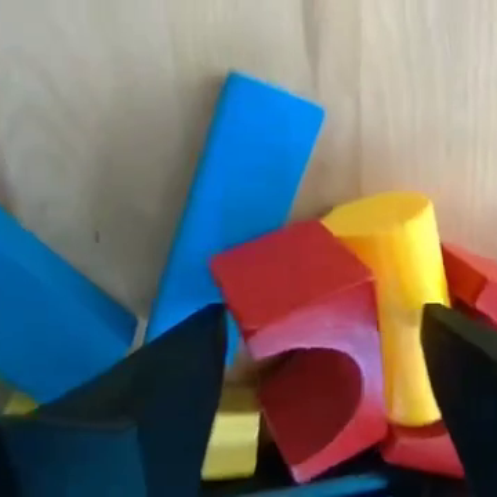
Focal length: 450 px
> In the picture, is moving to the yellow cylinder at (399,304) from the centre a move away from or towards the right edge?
towards
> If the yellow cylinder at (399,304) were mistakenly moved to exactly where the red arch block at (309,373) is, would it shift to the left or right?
left
